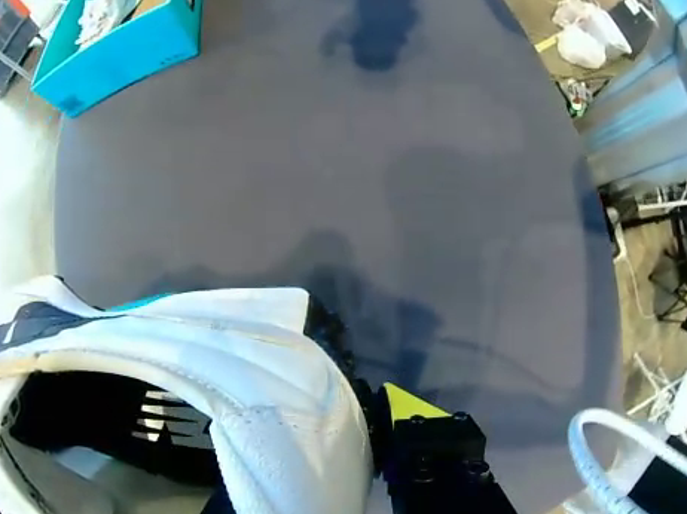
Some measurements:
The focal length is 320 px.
[request] how far away is the spot at <262, 58> from the camera in this shot
Reply in plain English.
[reply] The z-distance from the camera to the spot at <262, 58> is 42.3 cm.
[request] Estimate how far from the lens the spot at <112, 131> is. Reply in plain English.
[reply] The camera depth at the spot at <112, 131> is 40.4 cm.
[request] Tell me how far into the scene the spot at <411, 33> sits, measured from the camera. Reply in plain English.
[reply] The distance between the lens and the spot at <411, 33> is 43.8 cm.
[request] Can you tell how far the spot at <479, 23> is from the camera? Reply in plain English.
[reply] The camera sees the spot at <479, 23> at a depth of 44.9 cm.
[request] camera to the spot at <427, 107> distance pls
Reply in plain English.
[reply] The depth of the spot at <427, 107> is 42.6 cm.
[request] What depth would a depth sensor at the camera report for the spot at <250, 45>? Reply in plain English.
[reply] In this image, the depth of the spot at <250, 45> is roughly 42.5 cm.
[request] The spot at <213, 153>: more than 20 cm from the lens or not?
[reply] yes
